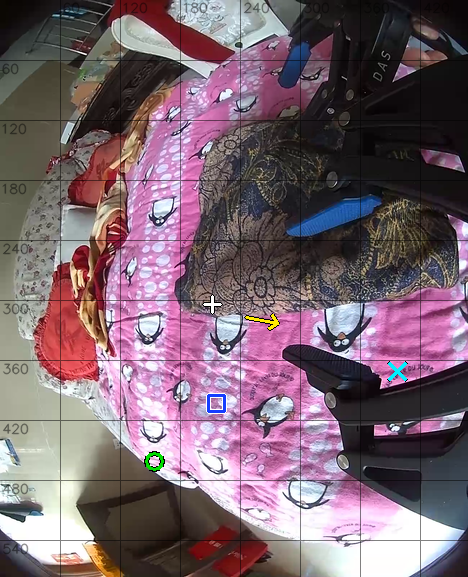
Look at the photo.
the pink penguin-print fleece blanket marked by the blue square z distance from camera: 248 millimeters
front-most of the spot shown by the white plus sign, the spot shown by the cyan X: The spot shown by the cyan X
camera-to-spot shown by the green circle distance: 311 millimeters
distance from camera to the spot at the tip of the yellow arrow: 228 millimeters
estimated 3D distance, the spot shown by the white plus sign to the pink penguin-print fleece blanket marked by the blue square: 125 millimeters
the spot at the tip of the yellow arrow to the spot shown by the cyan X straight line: 132 millimeters
